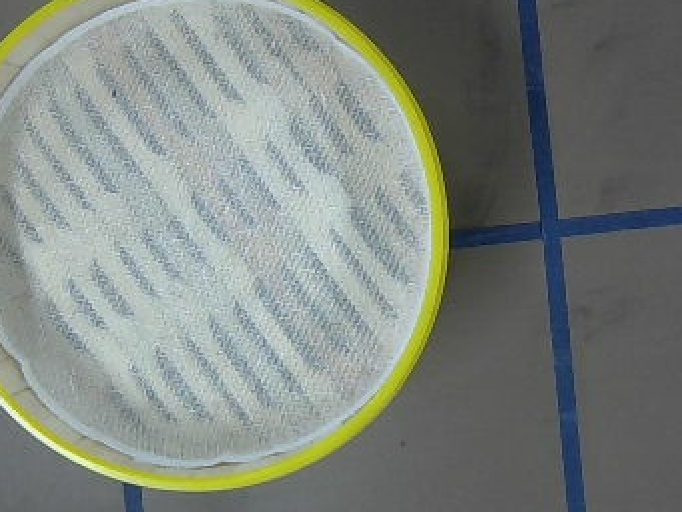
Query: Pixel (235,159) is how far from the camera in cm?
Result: 42.8
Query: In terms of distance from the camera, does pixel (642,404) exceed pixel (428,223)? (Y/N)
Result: Y
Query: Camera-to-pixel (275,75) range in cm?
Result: 42.2
